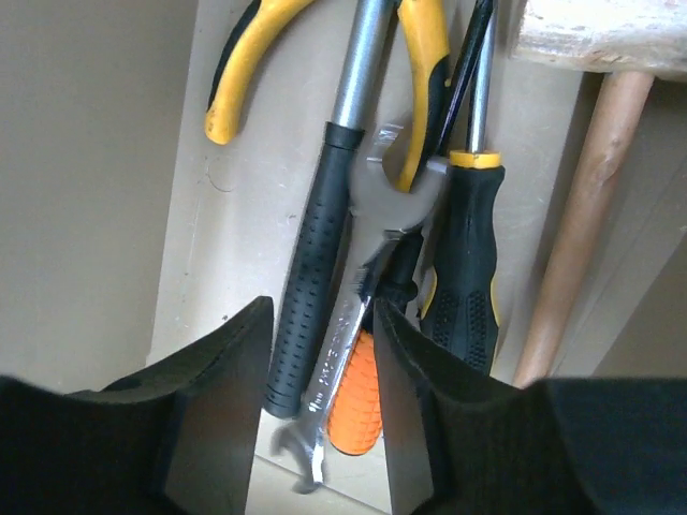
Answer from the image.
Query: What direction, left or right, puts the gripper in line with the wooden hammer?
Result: Right.
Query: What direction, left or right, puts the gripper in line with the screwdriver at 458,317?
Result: Right.
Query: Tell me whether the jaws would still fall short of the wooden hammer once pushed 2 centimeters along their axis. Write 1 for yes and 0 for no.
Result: 1
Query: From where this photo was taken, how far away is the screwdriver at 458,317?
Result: About 14.7 centimeters.
